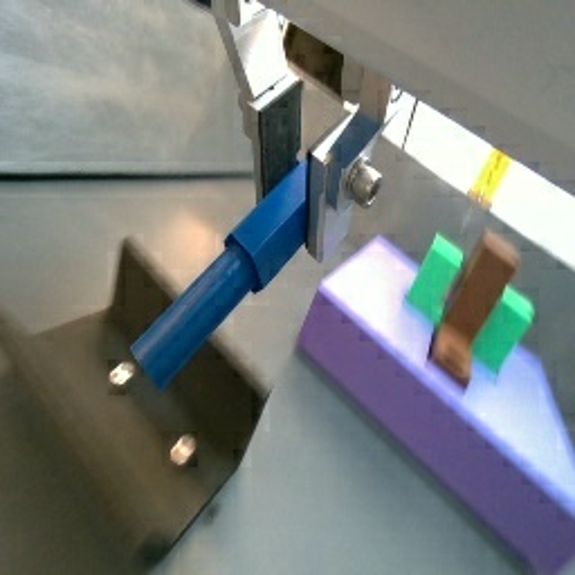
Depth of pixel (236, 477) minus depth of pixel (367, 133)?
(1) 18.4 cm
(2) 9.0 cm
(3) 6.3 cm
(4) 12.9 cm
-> 2
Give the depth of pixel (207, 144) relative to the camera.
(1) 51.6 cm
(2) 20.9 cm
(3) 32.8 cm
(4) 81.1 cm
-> 1
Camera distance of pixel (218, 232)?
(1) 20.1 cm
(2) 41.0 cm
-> 2
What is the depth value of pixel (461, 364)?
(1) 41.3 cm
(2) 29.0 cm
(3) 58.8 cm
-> 2
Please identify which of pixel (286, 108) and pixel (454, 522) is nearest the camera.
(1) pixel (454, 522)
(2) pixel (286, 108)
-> 2
